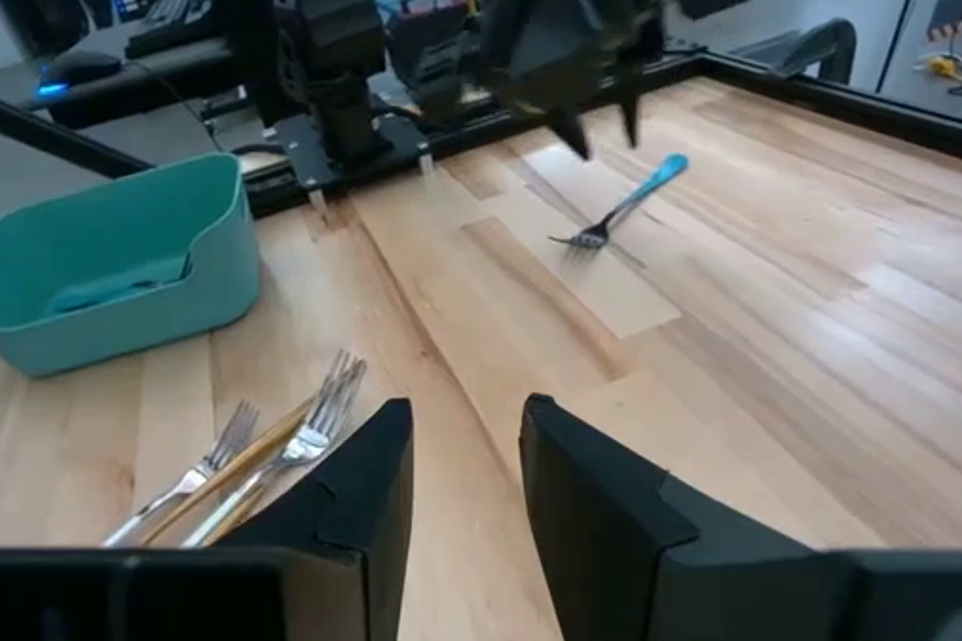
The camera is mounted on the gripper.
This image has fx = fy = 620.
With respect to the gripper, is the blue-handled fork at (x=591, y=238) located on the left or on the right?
Right.
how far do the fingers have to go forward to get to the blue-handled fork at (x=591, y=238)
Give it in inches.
~12.9 inches.
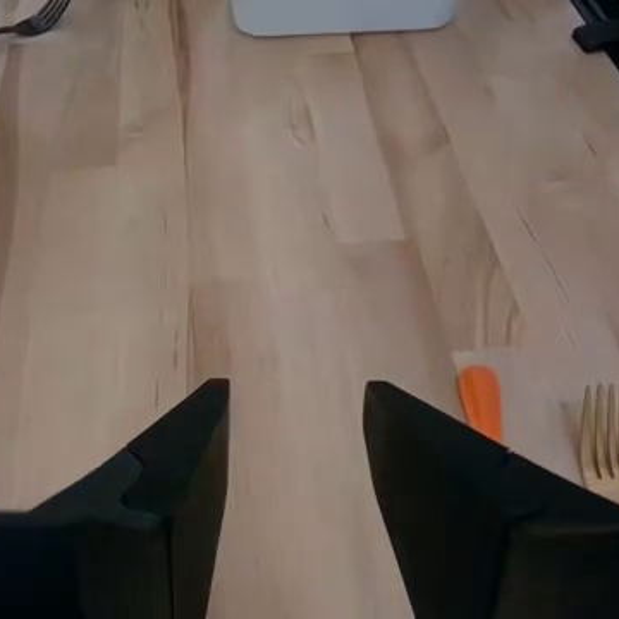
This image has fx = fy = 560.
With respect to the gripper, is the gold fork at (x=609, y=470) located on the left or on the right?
Right.
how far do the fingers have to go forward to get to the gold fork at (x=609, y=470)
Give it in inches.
~5.1 inches.
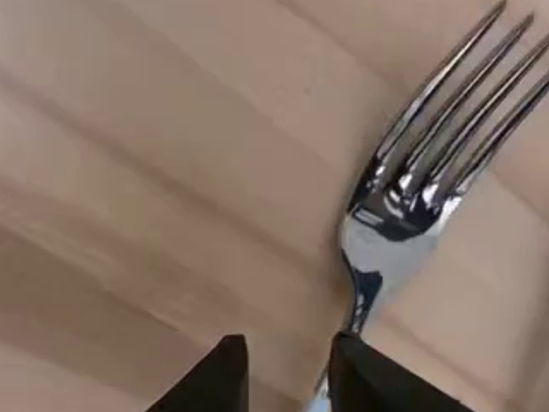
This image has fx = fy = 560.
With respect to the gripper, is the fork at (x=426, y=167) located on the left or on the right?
Right.
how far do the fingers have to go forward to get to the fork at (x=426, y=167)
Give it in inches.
~0.7 inches.
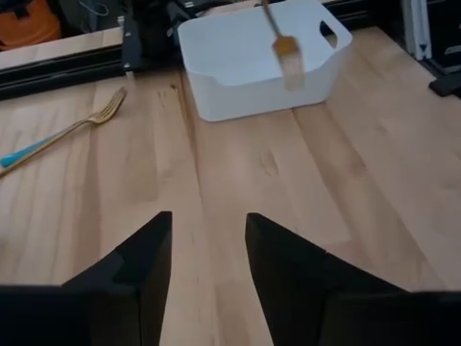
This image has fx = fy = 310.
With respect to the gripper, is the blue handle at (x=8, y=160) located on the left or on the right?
Left.
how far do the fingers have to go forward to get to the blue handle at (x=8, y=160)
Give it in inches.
~12.3 inches.
